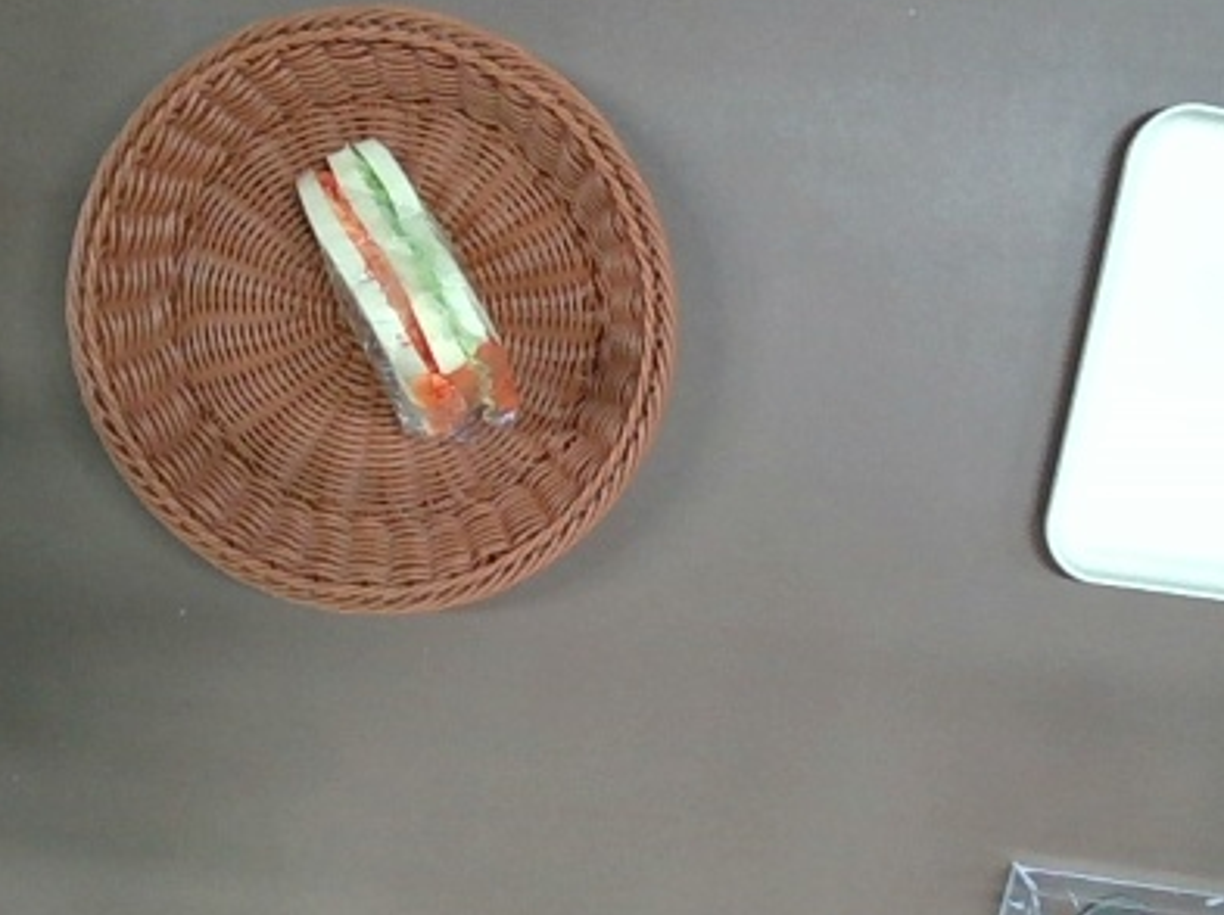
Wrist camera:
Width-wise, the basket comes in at 0.293m.
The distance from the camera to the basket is 0.621m.
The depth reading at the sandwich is 0.542m.
